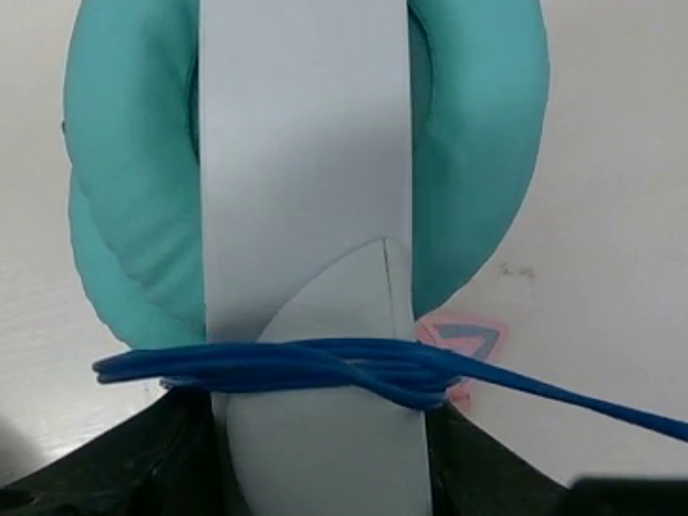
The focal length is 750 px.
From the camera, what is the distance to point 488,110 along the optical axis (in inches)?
4.89

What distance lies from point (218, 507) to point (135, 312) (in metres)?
0.039

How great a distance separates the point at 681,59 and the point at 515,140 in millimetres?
438

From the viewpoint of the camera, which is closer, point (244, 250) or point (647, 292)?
point (244, 250)

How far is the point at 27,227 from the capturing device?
45.4 cm

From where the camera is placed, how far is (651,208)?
48.4cm

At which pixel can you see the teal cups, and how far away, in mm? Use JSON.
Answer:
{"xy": [488, 108], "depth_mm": 124}

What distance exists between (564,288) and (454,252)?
14.45 inches

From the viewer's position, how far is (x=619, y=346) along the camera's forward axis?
18.48 inches

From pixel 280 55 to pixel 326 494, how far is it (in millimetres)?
62

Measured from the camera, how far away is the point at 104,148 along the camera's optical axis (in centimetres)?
11.7

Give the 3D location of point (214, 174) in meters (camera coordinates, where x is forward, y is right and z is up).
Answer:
(0.105, -0.018, 0.012)

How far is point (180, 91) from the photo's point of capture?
120 millimetres

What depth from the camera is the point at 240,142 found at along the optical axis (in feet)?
0.348

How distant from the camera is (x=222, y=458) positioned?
109mm

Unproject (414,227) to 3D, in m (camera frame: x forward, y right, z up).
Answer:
(0.126, 0.012, 0.005)

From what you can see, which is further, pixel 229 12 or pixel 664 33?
pixel 664 33

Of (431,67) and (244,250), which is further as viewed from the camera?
(431,67)

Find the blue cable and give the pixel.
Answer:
(310, 373)
